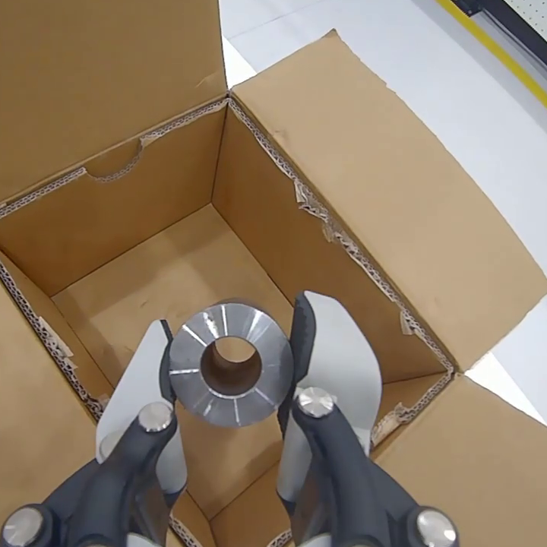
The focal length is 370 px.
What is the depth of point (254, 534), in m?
0.282
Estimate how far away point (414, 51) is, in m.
1.601
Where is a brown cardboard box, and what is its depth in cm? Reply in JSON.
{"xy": [59, 82], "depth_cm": 23.0}
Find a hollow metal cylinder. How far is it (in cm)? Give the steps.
Pixel: (238, 391)
Opposite edges: (231, 302), (231, 426)
Span in pixels = 426 - 302 = 124 px
Physical span ≈ 3.8 cm
Depth = focal length · physical span / span in pixels = 370 · 3.8 / 124 = 11.3 cm
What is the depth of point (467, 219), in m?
0.306
